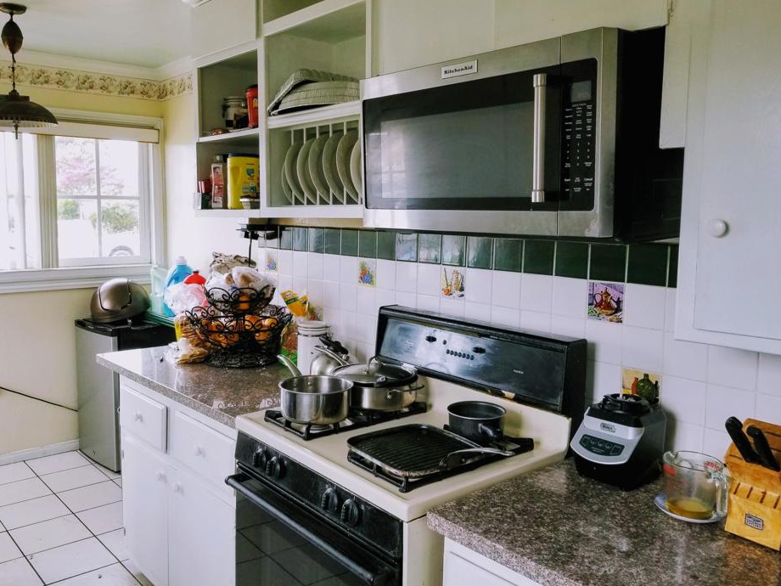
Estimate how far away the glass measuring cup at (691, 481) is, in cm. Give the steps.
Edges: (695, 451), (695, 520)
Physical span ≈ 14.9 cm
Span in the image = 520 - 451 = 69 px
Focal length ≈ 650 px
Depth = focal length × physical span / span in the image = 650 × 14.9 / 69 = 140.4 cm
